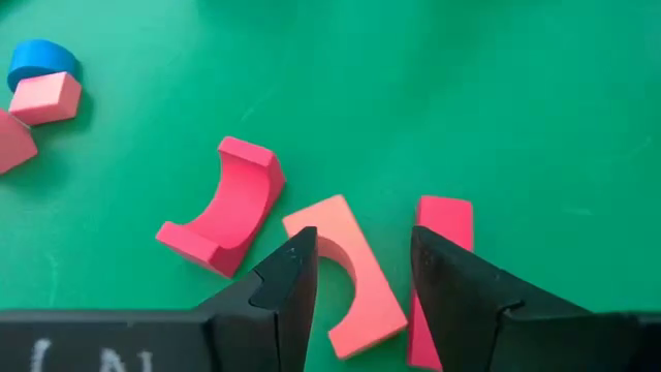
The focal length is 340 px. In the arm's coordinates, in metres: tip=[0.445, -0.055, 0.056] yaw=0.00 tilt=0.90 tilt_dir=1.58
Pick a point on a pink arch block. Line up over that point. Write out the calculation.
Pink arch block: at (370, 286)
Going straight down, the gripper lands at: (359, 275)
Gap right in the picture ≈ 0.004 m
Gap up in the picture ≈ -0.005 m
Picture right, in the arm's axes = (cos(yaw), sin(yaw)) = (cos(0.00), sin(0.00)) = (1.000, 0.000)
Picture up, in the arm's axes = (-sin(yaw), cos(yaw)) = (0.000, 1.000)
Move = gap right × picture right + gap up × picture up = 0.004 × (1.000, 0.000) + (-0.005) × (0.000, 1.000) = (0.004, -0.005) m
Goal = tip + move = (0.445, -0.055) + (0.004, -0.005) = (0.449, -0.060) m
Distance to move = √(0.004² + (-0.005)²) = 0.006 m
Lined up already (within 0.02 m)? 0.006 < 0.02, so yes
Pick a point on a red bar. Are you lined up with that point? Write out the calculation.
Red bar: at (444, 223)
Going straight down, the gripper lands at: (359, 275)
Gap right in the picture ≈ 0.039 m
Gap up in the picture ≈ 0.025 m
Picture right, in the arm's axes = (cos(yaw), sin(yaw)) = (cos(0.00), sin(0.00)) = (1.000, 0.000)
Picture up, in the arm's axes = (-sin(yaw), cos(yaw)) = (0.000, 1.000)
Move = gap right × picture right + gap up × picture up = 0.039 × (1.000, 0.000) + 0.025 × (0.000, 1.000) = (0.039, 0.025) m
Goal = tip + move = (0.445, -0.055) + (0.039, 0.025) = (0.484, -0.030) m
Distance to move = √(0.039² + 0.025²) = 0.046 m
Lined up (within 0.02 m)? 0.046 ≥ 0.02, so no
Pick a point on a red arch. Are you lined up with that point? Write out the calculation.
Red arch: at (222, 207)
Going straight down, the gripper lands at: (359, 275)
Gap right in the picture ≈ -0.068 m
Gap up in the picture ≈ 0.040 m
Picture right, in the arm's axes = (cos(yaw), sin(yaw)) = (cos(0.00), sin(0.00)) = (1.000, 0.000)
Picture up, in the arm's axes = (-sin(yaw), cos(yaw)) = (0.000, 1.000)
Move = gap right × picture right + gap up × picture up = -0.068 × (1.000, 0.000) + 0.040 × (0.000, 1.000) = (-0.068, 0.040) m
Goal = tip + move = (0.445, -0.055) + (-0.068, 0.040) = (0.377, -0.015) m
Distance to move = √((-0.068)² + 0.040²) = 0.079 m
Lined up (within 0.02 m)? 0.079 ≥ 0.02, so no
